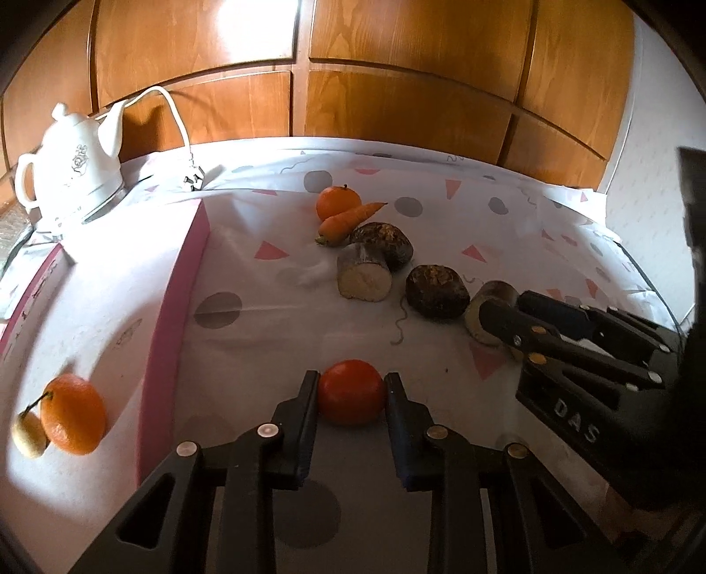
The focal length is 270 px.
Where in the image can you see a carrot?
(351, 217)

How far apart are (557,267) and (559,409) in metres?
0.26

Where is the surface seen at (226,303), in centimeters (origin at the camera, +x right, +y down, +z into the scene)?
(-7.5, -0.3, 15.2)

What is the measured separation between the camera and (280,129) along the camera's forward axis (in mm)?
344

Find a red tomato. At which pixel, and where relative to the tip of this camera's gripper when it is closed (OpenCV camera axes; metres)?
(351, 398), offset (0.001, 0.001, -0.029)

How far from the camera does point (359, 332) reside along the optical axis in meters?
0.15

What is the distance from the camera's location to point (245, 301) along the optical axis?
15.5 centimetres

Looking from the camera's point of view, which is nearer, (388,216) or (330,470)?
(330,470)

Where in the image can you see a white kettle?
(71, 170)

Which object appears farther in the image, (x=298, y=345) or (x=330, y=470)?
(x=298, y=345)

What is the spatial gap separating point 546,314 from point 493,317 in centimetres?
4.4

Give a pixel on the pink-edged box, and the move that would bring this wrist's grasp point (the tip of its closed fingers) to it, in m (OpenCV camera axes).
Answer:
[172, 309], offset (-0.095, -0.034, -0.008)

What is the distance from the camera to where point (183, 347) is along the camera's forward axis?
4.99 inches

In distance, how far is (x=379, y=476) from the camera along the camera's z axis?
98 mm

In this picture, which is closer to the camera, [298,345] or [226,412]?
[226,412]

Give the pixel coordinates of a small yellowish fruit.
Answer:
(29,435)

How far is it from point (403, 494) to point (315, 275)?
0.457 feet

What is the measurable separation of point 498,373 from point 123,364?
8.62 inches

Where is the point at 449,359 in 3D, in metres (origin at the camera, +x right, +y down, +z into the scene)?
(0.057, 0.029, 0.146)

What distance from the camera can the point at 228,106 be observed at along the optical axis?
0.970 feet

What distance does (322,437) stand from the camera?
10.7 cm

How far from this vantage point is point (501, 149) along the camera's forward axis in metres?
0.39
